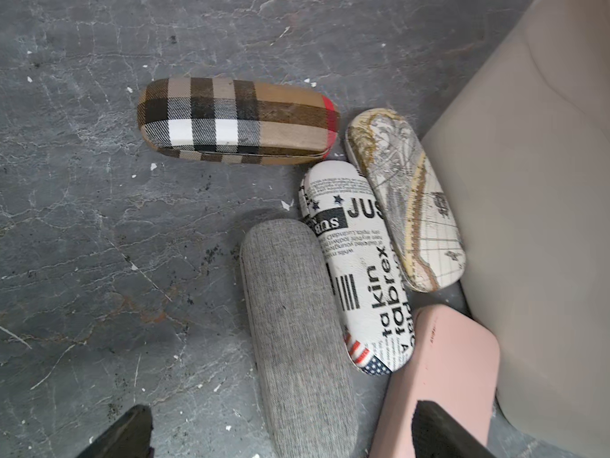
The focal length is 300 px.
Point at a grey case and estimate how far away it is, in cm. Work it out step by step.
Pixel: (298, 344)
Edge pixels: (255, 355), (342, 339)
Size in pixels = sqrt((342 - 255)^2 + (355 - 339)^2) = 88 px
Actual size: about 6.0 cm
Distance from the camera = focal length * actual size / size in pixels = 300 * 6.0 / 88 = 20.5 cm
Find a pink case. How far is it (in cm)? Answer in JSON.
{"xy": [447, 374], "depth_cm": 22.1}
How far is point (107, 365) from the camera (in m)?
0.20
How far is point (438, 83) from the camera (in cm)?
33.7
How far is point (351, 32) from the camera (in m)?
0.33
